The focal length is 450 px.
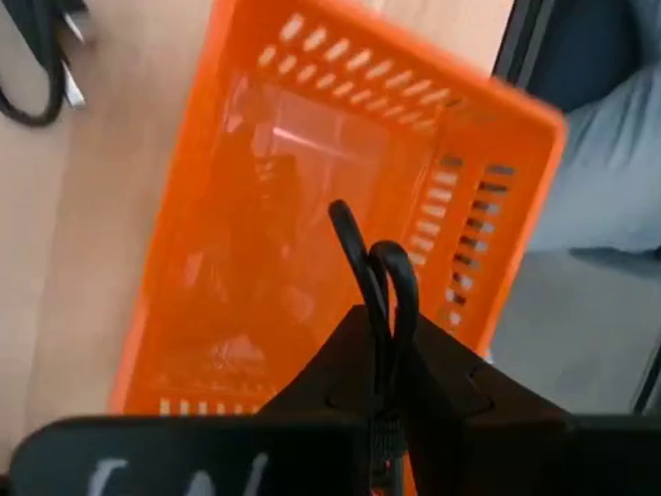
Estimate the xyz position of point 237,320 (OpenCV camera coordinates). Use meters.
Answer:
(-0.039, 0.030, 0.188)

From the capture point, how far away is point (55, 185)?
0.158 metres

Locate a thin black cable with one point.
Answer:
[371,265]

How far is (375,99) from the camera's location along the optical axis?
0.166 metres

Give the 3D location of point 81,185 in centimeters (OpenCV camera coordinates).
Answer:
(-8.8, -2.2, 16.1)

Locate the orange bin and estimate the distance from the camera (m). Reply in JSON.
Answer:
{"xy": [313, 164], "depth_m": 0.183}

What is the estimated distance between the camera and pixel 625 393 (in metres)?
1.583

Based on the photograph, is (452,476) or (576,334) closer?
(452,476)

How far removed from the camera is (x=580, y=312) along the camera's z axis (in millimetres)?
1391

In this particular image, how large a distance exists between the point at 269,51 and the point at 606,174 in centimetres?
55.5

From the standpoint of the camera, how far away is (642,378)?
5.155 feet

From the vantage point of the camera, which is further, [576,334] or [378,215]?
[576,334]

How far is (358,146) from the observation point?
188mm

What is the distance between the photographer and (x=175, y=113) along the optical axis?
167 millimetres

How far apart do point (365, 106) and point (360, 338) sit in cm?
11.5

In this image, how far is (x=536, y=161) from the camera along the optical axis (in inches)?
5.75

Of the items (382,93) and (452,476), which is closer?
(452,476)

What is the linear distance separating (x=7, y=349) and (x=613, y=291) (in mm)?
1630

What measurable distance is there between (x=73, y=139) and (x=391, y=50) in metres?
0.112
